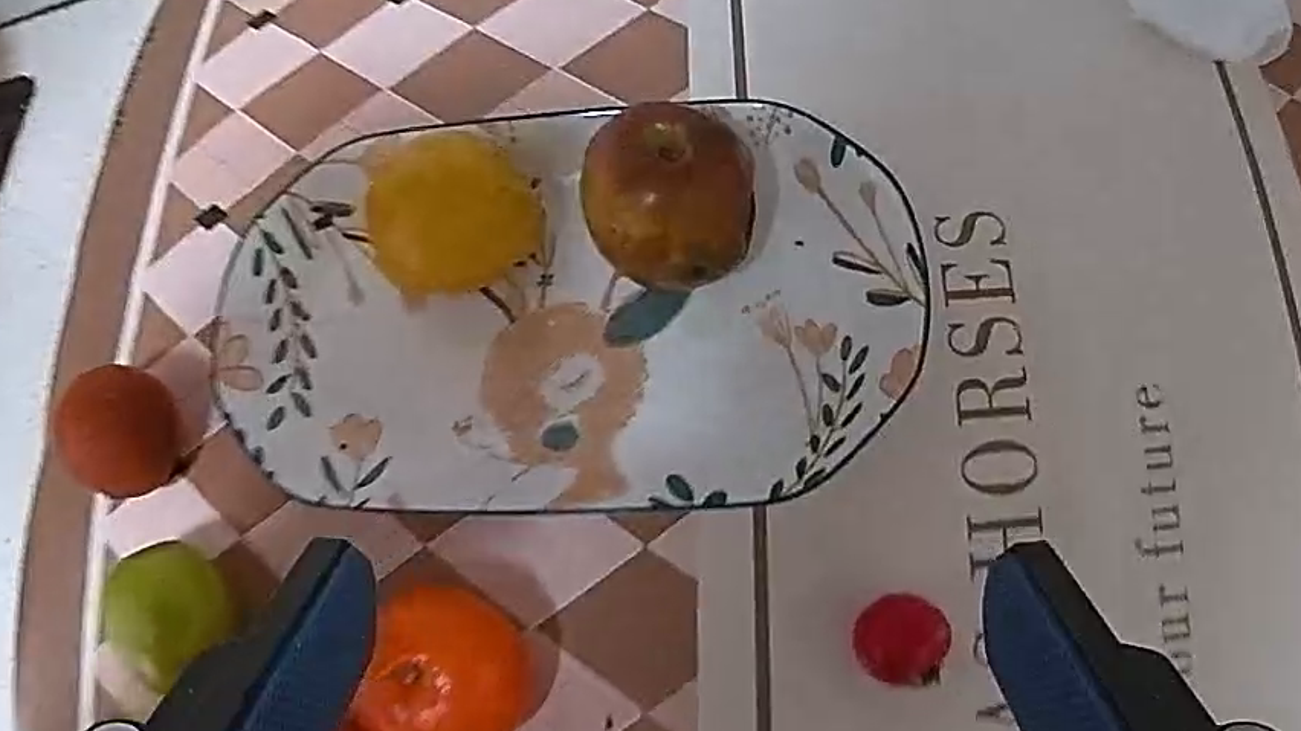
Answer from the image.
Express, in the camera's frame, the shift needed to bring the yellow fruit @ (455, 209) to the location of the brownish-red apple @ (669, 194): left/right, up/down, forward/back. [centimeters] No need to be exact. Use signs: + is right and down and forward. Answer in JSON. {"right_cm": 8, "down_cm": 0, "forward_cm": -1}
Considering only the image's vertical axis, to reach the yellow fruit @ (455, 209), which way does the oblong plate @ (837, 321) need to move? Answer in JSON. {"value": "up"}
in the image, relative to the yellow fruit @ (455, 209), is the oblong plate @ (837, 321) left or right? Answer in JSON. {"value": "right"}
